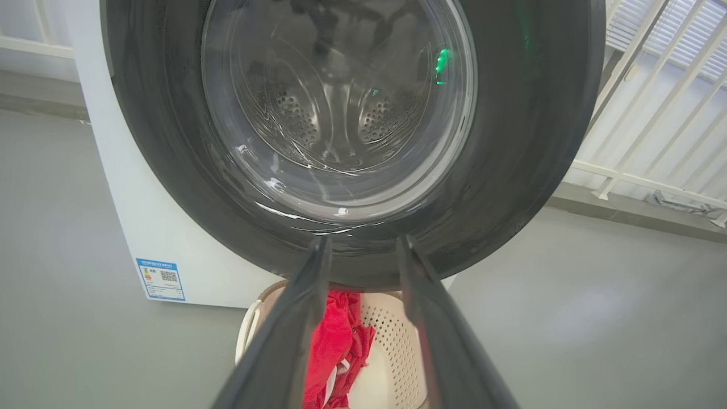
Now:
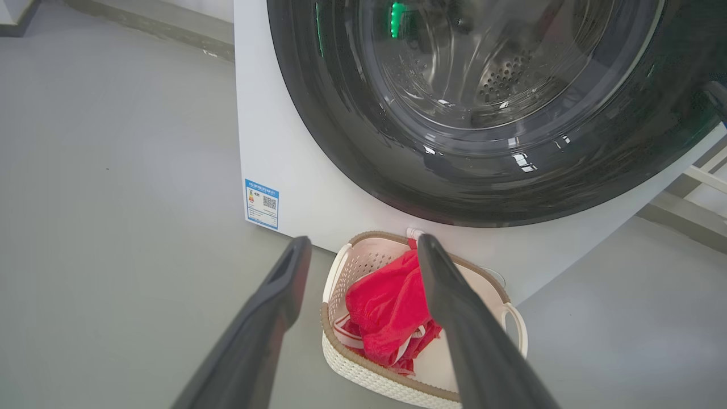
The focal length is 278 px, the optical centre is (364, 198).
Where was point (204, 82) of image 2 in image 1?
[84, 155]
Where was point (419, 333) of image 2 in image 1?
[344, 368]
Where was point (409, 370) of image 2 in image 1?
[343, 407]
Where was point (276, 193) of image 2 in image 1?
[173, 265]
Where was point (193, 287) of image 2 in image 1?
[94, 391]
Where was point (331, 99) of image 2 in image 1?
[204, 168]
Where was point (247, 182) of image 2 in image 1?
[139, 260]
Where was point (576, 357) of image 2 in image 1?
[495, 342]
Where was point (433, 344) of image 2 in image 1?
[362, 373]
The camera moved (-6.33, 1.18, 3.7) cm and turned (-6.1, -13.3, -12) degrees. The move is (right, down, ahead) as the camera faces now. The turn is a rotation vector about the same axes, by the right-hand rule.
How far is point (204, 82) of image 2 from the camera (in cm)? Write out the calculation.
Match in image 1: (84, 155)
Lens distortion: too large to triangulate
Estimated depth ≈ 97.1 cm
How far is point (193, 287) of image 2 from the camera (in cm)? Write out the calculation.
Match in image 1: (94, 391)
Lens distortion: too large to triangulate
Estimated depth ≈ 48.1 cm
